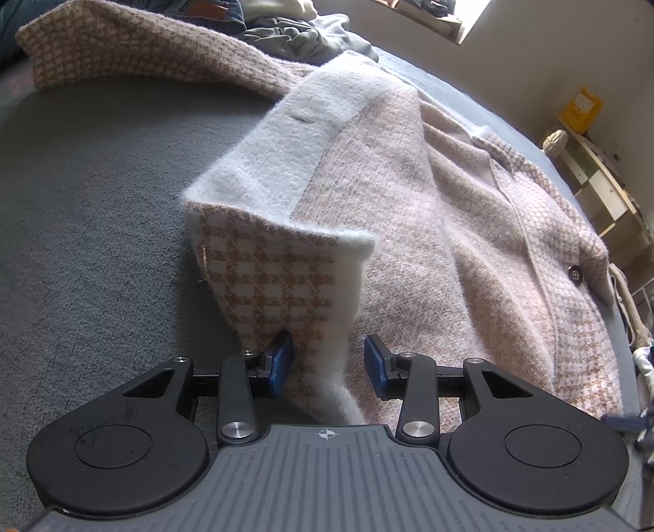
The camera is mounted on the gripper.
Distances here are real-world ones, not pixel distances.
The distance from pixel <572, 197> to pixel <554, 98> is 39.3 in.
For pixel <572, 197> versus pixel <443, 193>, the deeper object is pixel <572, 197>.
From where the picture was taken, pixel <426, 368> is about 3.6 in away.
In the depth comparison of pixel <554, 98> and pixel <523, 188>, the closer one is pixel <523, 188>.
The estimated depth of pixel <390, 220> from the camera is 8.2 in.
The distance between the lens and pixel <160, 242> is 6.1 in.
